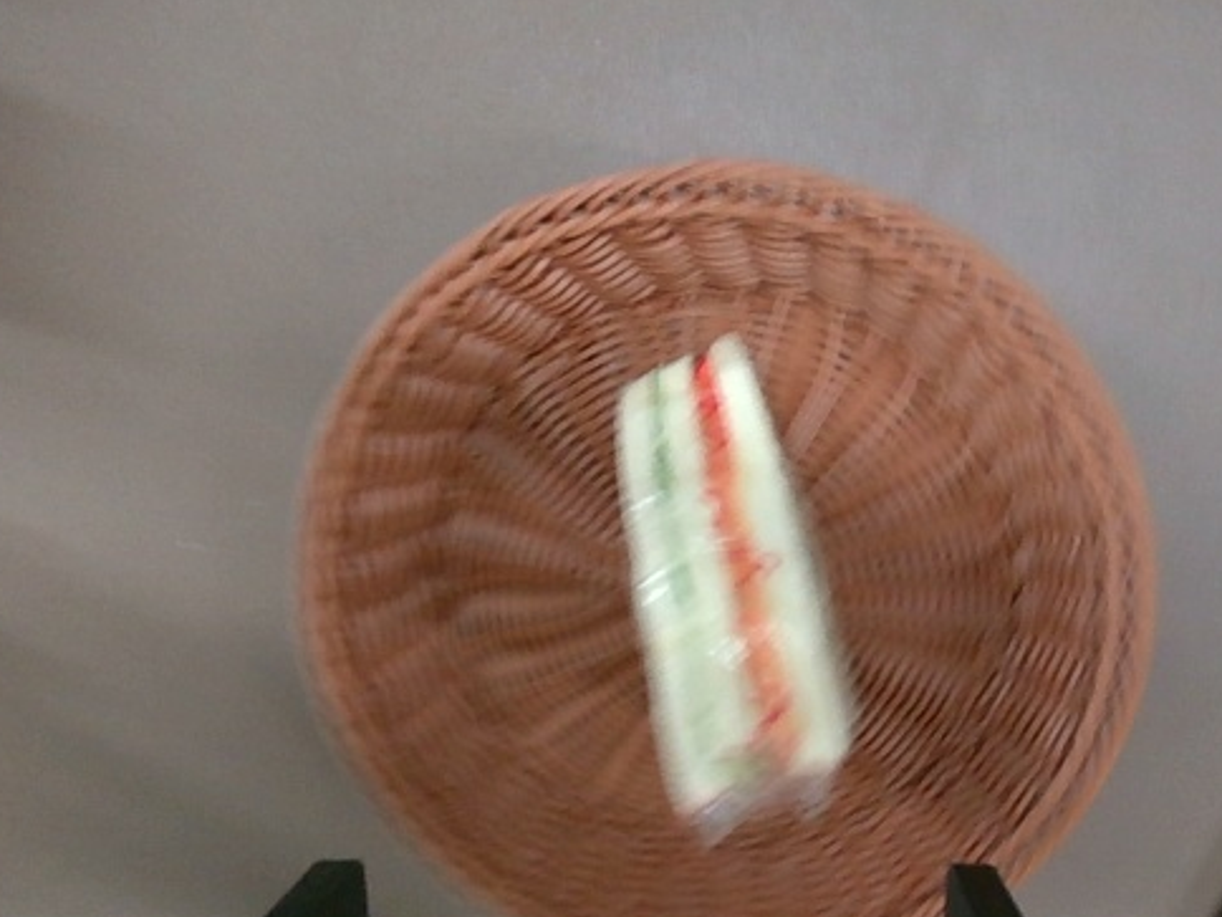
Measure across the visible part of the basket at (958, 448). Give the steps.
Real size: about 28.8 cm
Edges: (381, 800), (1068, 341)
Size in pixels = sqrt((1068 - 381)^2 + (800 - 341)^2) = 826 px
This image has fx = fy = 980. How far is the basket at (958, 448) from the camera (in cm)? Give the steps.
Depth = focal length * real size / size in pixels = 980 * 28.8 / 826 = 34.2 cm
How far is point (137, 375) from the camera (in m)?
0.384
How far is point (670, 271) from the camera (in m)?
0.336
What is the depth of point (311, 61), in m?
0.350
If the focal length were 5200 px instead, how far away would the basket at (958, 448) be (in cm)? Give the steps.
Depth = focal length * real size / size in pixels = 5200 * 28.8 / 826 = 181.3 cm
